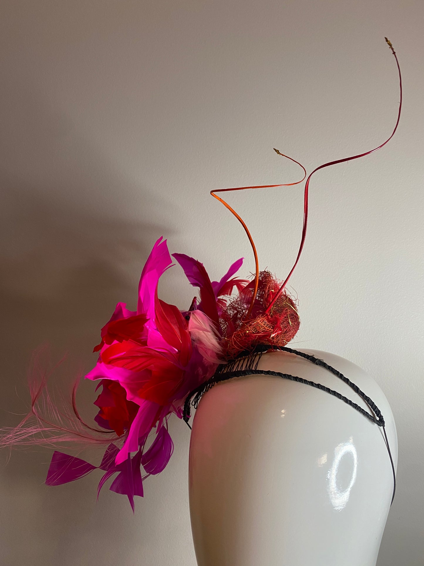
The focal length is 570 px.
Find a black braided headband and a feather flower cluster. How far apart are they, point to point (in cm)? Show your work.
Black braided headband: at (250, 368), depth ≈ 46.9 cm
Feather flower cluster: at (168, 364), depth ≈ 48.6 cm
Offset in the image plane ≈ 7.0 cm
Depth offset = 48.6 − 46.9 = 1.7 cm
Distance = √(offset in the image plane² + depth offset²) = √(7.0² + 1.7²) = 7.2 cm
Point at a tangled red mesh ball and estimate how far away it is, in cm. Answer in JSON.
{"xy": [259, 318], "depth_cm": 48.4}
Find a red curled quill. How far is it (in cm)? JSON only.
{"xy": [305, 202], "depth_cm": 49.7}
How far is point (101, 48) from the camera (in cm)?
66.1
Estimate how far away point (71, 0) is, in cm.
66.0
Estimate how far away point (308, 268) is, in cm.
65.9
